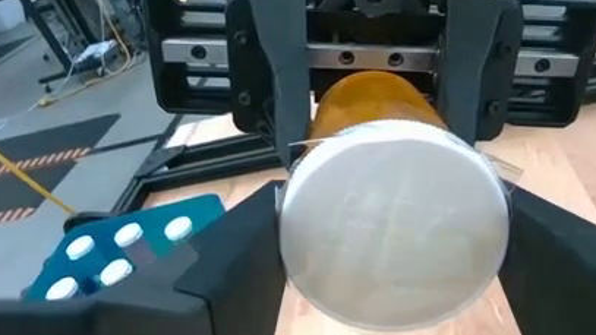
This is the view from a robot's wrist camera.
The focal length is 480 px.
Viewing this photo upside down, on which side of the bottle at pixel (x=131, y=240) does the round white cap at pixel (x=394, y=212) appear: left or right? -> left
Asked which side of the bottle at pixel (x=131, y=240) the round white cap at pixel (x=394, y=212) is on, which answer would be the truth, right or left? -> right
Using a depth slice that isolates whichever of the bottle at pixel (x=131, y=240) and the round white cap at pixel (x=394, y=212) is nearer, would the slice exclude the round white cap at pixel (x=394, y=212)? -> no
